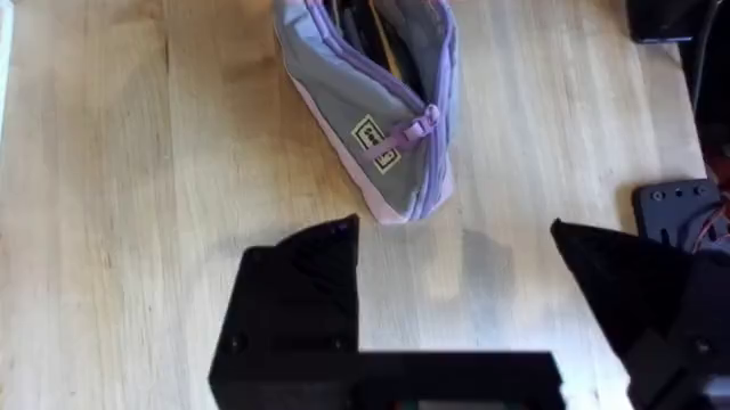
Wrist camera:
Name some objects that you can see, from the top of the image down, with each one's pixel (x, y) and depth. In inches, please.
- gray pencil case: [392, 141], 11.4 in
- black plastic bracket: [674, 214], 13.7 in

